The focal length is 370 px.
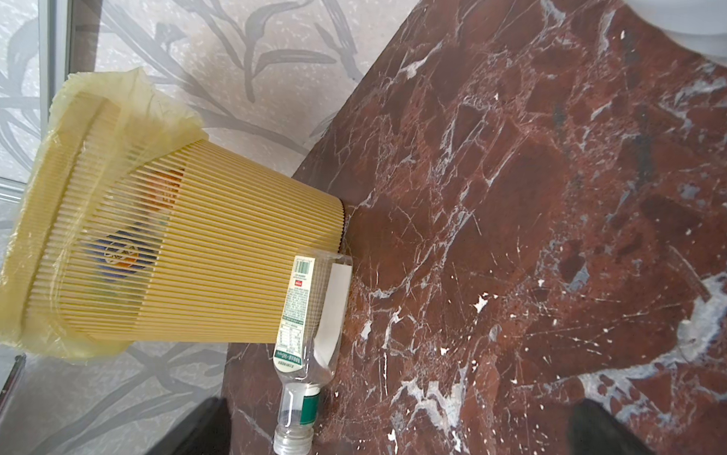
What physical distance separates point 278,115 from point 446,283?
490mm

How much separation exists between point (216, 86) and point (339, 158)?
24.7 cm

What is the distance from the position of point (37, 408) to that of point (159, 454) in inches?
34.36

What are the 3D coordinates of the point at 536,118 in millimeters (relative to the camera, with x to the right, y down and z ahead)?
(131, -77, 266)

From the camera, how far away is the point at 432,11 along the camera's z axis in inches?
17.19

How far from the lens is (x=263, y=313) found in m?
0.445

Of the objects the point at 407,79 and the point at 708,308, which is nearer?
the point at 708,308

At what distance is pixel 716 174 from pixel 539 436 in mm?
161

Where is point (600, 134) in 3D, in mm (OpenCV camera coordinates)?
(151, -55, 220)

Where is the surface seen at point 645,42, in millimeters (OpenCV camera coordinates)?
(174, -106, 206)

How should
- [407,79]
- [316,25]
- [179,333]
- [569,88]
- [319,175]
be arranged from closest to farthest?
1. [569,88]
2. [179,333]
3. [407,79]
4. [316,25]
5. [319,175]

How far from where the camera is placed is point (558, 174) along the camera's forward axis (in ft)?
0.786

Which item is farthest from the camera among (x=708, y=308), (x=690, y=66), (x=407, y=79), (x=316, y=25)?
(x=316, y=25)

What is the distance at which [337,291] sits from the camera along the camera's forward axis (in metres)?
0.427

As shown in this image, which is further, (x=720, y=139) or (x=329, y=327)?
(x=329, y=327)

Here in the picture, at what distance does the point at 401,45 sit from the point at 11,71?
0.604 m

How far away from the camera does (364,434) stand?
357mm

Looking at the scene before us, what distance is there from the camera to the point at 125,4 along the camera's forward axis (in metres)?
0.516

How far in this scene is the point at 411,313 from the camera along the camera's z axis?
0.341m

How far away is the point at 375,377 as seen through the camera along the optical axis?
363mm

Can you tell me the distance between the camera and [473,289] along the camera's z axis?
0.282 meters

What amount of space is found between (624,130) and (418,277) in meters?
0.197

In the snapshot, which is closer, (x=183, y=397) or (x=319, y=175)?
(x=319, y=175)
